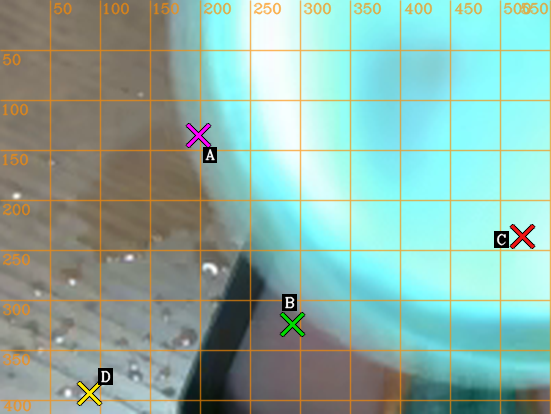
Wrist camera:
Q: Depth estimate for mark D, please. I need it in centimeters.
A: 30.5
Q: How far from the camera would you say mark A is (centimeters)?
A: 30.7
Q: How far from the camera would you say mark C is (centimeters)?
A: 26.0
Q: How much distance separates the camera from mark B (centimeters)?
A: 29.7
